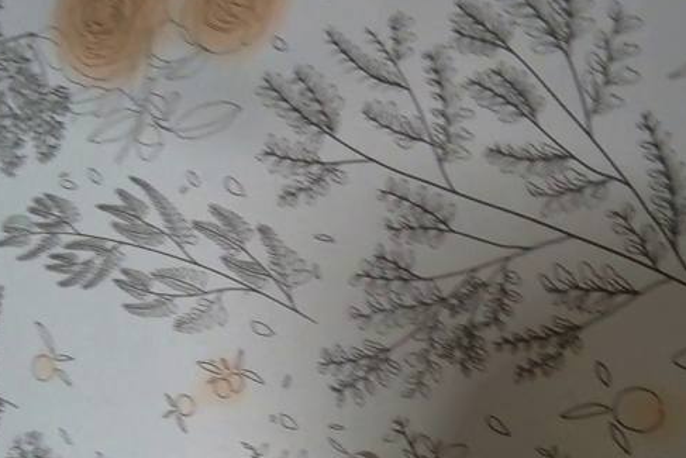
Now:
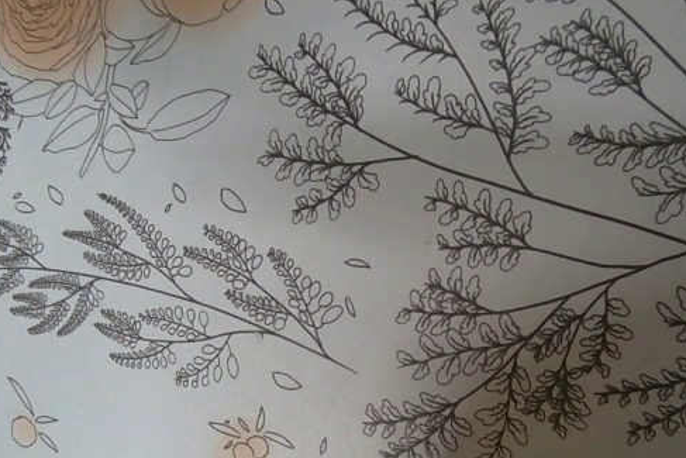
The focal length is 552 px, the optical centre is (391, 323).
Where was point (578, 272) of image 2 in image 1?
[485, 250]
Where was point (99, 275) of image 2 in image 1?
[122, 241]
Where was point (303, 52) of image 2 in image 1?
[298, 79]
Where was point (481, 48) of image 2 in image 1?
[426, 84]
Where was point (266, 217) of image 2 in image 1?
[259, 200]
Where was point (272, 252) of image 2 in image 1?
[261, 228]
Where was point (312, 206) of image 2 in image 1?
[294, 193]
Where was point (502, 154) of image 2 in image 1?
[436, 161]
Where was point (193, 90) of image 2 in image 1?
[213, 102]
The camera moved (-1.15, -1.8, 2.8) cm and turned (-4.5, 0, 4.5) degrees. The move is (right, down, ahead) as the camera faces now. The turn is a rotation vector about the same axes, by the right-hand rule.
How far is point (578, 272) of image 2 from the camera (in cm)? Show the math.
Same point in image 1: (485, 250)
Lens distortion: small
Corrected for the turn = (485, 250) rotated by (4.5, 0, -4.5) degrees = (479, 198)
Disparity in x = 479 - 578 = -99 px
Pixels from centre = 479 - 391 = 88 px
Depth = (focal length * move right - pixels from centre * move ahead) / disparity = (552 * (-1.15) - 88 * 2.8) / (-99) = (-634.8 - 246.4) / (-99) = -881.2 / (-99) = 8.9 cm
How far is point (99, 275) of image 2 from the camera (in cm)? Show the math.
Same point in image 1: (122, 241)
Lens distortion: small
Corrected for the turn = (122, 241) rotated by (4.5, 0, -4.5) degrees = (111, 218)
Disparity in y = 218 - 275 = -57 px
Pixels from centre = 218 - 323 = -105 px
Depth = (focal length * move down - pixels from centre * move ahead) / disparity = (552 * (-1.8) - (-105) * 2.8) / (-57) = (-993.6 - (-294)) / (-57) = -699.6 / (-57) = 12.3 cm
